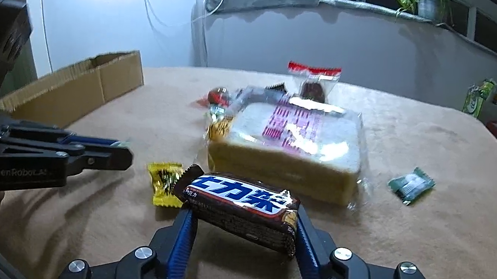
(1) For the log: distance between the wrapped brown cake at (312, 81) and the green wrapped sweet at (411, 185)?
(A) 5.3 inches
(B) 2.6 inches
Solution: A
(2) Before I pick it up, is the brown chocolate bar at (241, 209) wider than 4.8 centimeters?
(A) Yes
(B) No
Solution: B
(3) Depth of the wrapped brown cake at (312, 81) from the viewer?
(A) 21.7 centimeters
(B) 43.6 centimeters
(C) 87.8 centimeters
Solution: A
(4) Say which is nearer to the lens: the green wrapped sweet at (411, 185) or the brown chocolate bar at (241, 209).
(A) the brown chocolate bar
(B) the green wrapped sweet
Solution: A
